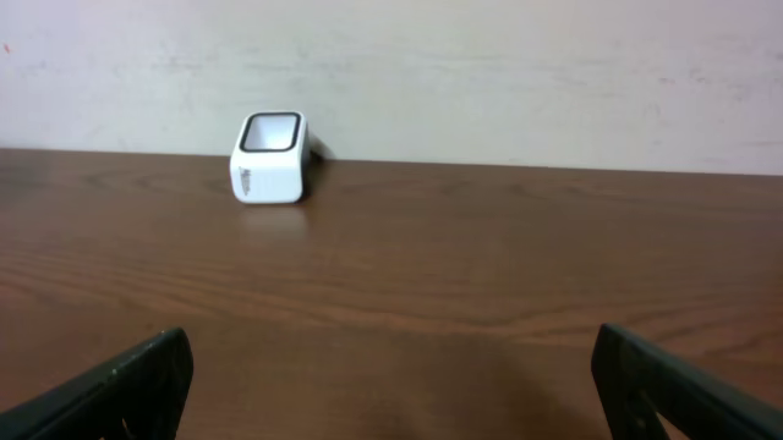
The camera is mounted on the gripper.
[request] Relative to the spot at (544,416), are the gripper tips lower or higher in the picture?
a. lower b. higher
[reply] b
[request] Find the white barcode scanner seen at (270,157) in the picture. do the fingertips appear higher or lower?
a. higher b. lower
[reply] b
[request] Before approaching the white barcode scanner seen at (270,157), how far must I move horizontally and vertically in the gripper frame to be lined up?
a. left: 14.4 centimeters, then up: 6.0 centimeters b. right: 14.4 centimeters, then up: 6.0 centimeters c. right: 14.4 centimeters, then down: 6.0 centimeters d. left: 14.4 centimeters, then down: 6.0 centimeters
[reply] d
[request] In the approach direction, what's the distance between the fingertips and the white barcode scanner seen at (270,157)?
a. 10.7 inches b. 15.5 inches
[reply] b
